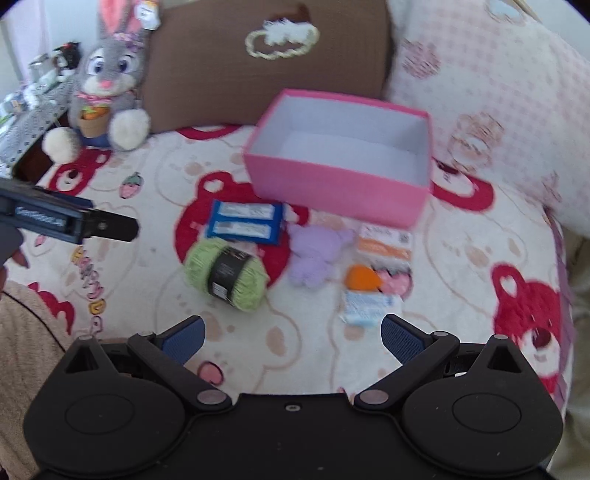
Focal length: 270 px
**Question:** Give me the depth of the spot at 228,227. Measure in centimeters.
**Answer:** About 43.5 cm

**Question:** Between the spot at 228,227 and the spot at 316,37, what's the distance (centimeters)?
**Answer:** About 38.3 cm

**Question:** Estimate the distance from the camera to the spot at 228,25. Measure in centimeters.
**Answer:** About 42.1 cm

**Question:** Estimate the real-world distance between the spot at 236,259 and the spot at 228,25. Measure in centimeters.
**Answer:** About 50.5 cm

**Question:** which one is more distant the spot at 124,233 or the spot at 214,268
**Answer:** The spot at 214,268

